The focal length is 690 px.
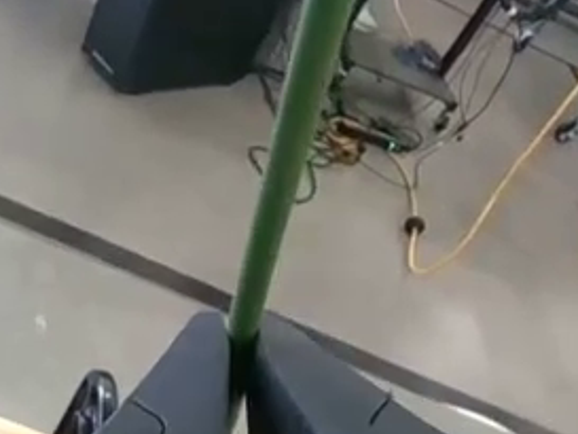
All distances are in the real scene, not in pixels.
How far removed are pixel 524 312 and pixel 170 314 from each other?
1.225m

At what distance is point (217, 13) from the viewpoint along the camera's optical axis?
2188mm

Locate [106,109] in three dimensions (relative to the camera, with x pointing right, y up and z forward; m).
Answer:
(-0.557, 0.330, 2.051)

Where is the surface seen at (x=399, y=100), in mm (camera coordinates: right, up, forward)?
(449, 492, 3034)

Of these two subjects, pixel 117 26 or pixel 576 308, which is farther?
pixel 576 308

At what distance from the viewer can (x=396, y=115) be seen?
2913 millimetres

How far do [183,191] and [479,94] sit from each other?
196.4 centimetres

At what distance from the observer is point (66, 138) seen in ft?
6.076

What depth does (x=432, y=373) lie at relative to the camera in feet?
6.056

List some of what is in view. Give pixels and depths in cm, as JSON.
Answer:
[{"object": "thin green stem", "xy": [303, 89], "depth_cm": 8.6}]

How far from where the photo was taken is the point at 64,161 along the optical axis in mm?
1774

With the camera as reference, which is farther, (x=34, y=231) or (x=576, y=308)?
(x=576, y=308)

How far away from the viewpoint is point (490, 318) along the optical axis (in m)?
2.154

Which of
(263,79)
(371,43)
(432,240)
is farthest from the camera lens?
(371,43)

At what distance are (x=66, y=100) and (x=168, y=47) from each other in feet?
1.212

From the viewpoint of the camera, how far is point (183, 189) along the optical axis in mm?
1926

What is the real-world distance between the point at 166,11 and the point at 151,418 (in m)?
2.074

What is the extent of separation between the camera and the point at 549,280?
2.503m
